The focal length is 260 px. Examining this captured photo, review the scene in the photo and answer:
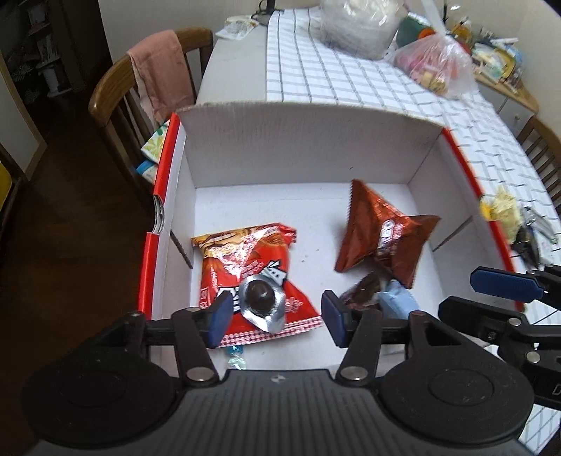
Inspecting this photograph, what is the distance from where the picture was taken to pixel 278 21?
558 millimetres

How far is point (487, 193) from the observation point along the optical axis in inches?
13.30

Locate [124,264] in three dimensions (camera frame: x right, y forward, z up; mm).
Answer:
(-643, 962, -130)

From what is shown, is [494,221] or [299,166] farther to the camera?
[299,166]

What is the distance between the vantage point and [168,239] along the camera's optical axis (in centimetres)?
16.5

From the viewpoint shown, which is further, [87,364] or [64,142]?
[64,142]

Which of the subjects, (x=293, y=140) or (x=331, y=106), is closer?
(x=331, y=106)

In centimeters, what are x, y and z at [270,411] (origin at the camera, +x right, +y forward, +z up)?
(-0.2, 4.7, -3.8)

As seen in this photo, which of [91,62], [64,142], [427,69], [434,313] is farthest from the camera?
[91,62]

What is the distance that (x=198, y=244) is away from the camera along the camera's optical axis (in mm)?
232

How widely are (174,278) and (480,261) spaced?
0.27 meters

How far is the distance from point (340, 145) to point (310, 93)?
0.21m

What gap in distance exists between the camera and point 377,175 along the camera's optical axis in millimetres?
297

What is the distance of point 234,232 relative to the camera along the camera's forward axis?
233 mm

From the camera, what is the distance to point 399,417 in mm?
41

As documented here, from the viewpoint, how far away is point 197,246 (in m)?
0.25

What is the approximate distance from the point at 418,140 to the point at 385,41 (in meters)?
0.45

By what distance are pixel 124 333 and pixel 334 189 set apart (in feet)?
0.88

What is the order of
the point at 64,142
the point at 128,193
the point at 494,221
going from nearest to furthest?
the point at 494,221 → the point at 128,193 → the point at 64,142

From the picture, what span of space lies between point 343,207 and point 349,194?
22 millimetres

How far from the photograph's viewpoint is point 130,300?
89.2cm

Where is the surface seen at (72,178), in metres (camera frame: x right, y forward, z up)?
(-1.206, 1.165, 0.325)

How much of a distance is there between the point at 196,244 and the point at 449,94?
0.66 meters
